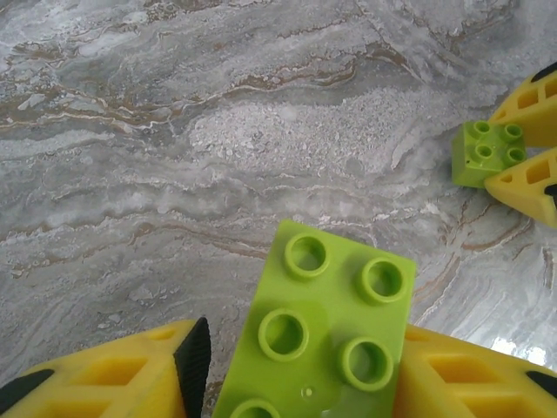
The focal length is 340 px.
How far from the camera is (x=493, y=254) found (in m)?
0.19

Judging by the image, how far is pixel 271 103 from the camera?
8.77 inches

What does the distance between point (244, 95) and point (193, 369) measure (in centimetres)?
18.2

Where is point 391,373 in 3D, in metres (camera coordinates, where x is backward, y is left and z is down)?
(-0.066, -0.021, 0.032)

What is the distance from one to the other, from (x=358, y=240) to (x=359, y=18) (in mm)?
182

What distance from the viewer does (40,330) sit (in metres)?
0.16

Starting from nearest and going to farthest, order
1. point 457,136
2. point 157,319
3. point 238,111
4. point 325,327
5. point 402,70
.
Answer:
point 325,327 → point 157,319 → point 457,136 → point 238,111 → point 402,70

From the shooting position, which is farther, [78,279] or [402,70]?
[402,70]

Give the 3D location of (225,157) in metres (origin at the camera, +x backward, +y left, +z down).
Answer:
(-0.204, 0.034, -0.031)

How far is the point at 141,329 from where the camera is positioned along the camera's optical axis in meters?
0.16

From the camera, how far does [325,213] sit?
0.19m

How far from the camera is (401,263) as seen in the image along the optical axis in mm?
75

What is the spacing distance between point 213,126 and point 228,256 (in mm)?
84

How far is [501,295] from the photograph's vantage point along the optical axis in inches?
7.20

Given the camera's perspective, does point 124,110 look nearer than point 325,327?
No

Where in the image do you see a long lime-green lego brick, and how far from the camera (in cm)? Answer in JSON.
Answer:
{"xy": [318, 334], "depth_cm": 7.0}

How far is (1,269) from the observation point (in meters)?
0.17

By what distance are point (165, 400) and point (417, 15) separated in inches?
12.21
